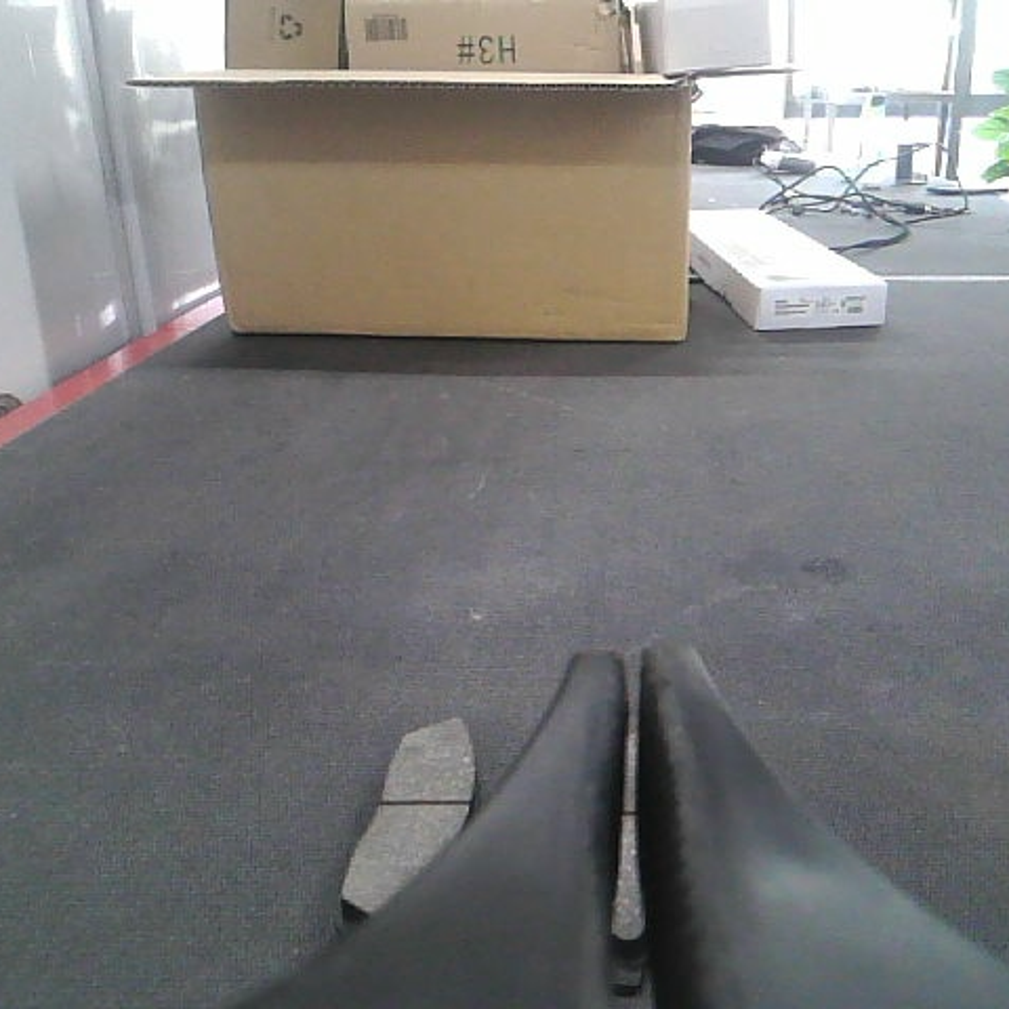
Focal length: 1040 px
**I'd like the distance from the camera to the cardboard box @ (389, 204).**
Approximately 970 mm.

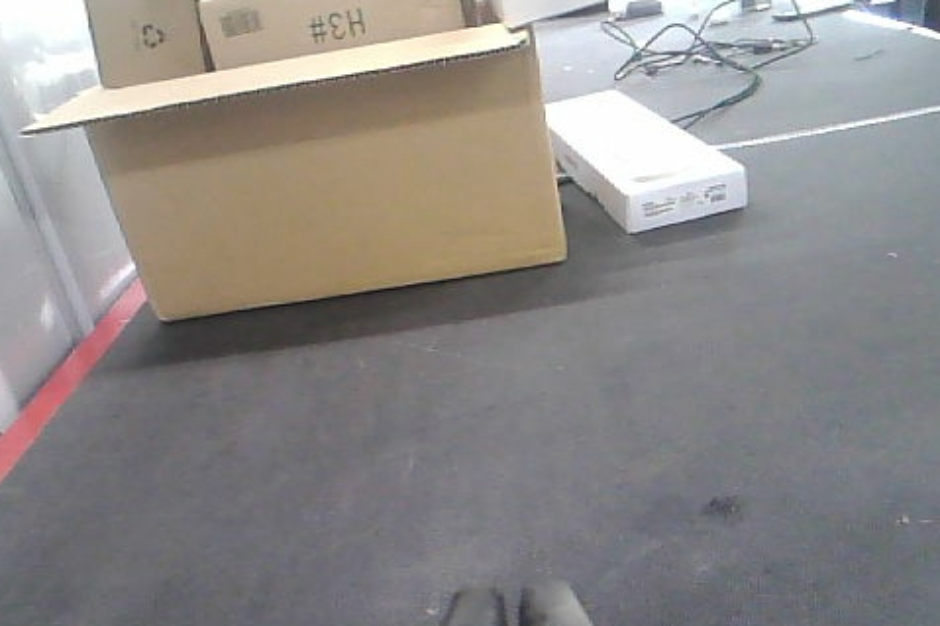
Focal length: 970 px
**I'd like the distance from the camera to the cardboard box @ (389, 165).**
Approximately 970 mm.

